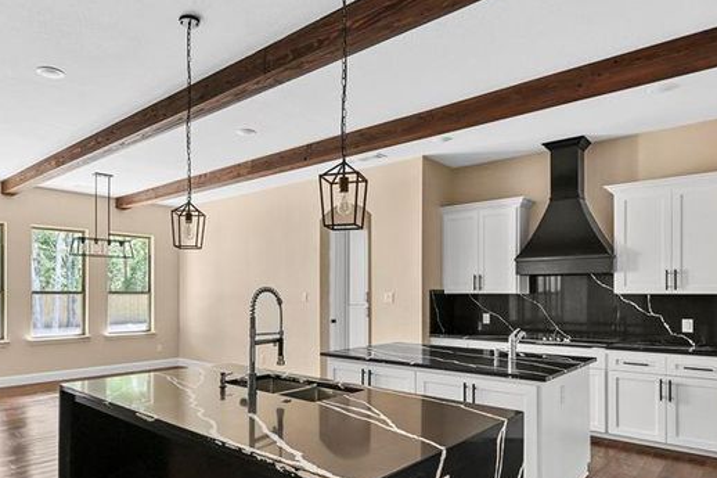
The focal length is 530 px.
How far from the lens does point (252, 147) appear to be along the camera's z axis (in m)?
5.51

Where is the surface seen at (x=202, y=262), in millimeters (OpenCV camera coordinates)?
(-2609, 409, 8479)

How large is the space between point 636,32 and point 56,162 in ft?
17.1

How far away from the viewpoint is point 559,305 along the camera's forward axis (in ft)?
19.0

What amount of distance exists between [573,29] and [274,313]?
536 centimetres

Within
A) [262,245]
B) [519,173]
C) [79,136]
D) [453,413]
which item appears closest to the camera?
[453,413]

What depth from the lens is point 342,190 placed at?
2297 millimetres

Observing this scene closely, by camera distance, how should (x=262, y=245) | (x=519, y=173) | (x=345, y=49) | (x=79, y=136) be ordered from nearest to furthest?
(x=345, y=49) → (x=79, y=136) → (x=519, y=173) → (x=262, y=245)

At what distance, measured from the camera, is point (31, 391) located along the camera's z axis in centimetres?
615

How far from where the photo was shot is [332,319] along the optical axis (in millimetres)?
7074

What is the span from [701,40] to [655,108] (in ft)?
4.69

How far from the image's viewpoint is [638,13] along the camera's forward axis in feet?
10.4

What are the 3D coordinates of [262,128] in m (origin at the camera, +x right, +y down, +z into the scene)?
(-0.91, -0.99, 4.88)

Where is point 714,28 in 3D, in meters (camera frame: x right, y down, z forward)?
(1.96, -1.15, 3.41)

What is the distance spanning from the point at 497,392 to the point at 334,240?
436cm

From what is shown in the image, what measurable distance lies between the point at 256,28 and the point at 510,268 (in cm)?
381

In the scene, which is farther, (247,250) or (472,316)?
(247,250)

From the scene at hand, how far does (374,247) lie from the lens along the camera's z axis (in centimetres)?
627

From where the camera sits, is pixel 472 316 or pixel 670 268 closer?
pixel 670 268

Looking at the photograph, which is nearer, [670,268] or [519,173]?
[670,268]

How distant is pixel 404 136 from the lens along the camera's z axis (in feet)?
16.0

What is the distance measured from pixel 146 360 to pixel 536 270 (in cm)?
607

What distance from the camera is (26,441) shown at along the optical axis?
4.10m
